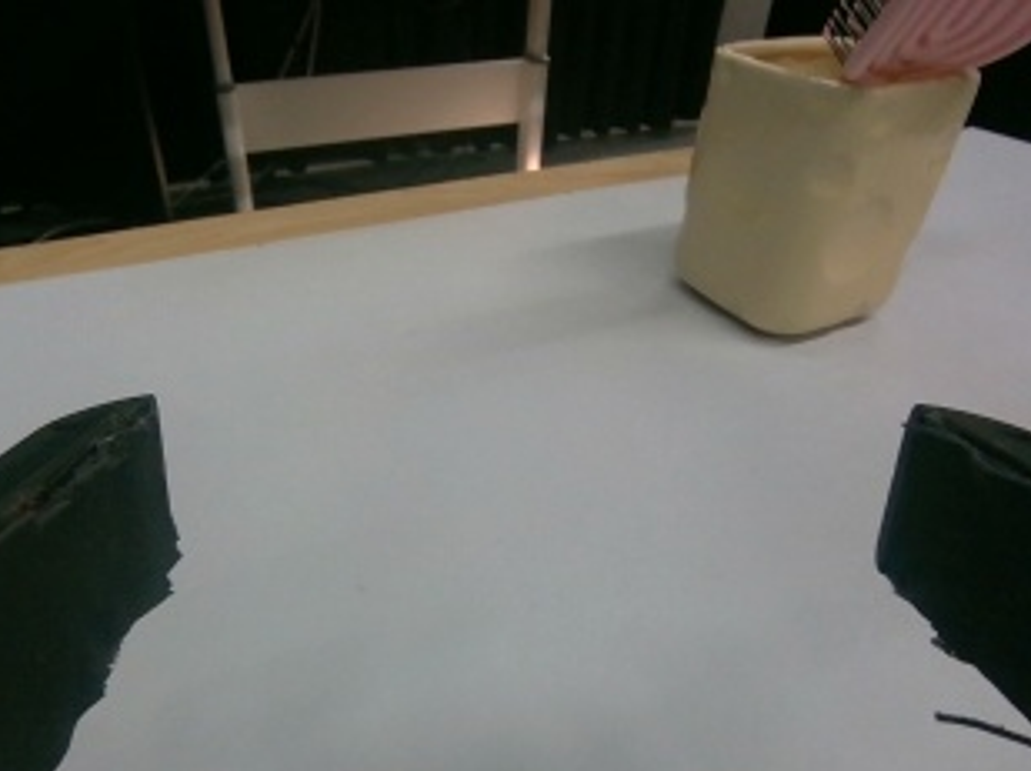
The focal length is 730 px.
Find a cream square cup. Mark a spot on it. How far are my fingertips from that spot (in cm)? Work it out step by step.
Where the fingertips would meet: pixel (519, 449), depth: about 11.4 cm
Cream square cup: pixel (822, 151), depth: about 27.5 cm
Ahead = object depth - fingertip depth = 27.5 - 11.4 = 16.1 cm
Right of the fingertips: about 13.0 cm
Down from the fingertips: about -10.3 cm
Distance = sqrt(ahead^2 + right^2 + down^2) = sqrt(16.1^2 + 13.0^2 + (-10.3)^2) = 23.1 cm
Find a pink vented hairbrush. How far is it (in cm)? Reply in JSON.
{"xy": [902, 41], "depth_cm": 25.7}
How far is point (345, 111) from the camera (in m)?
1.691
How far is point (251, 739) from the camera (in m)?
0.177
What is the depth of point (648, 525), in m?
0.237
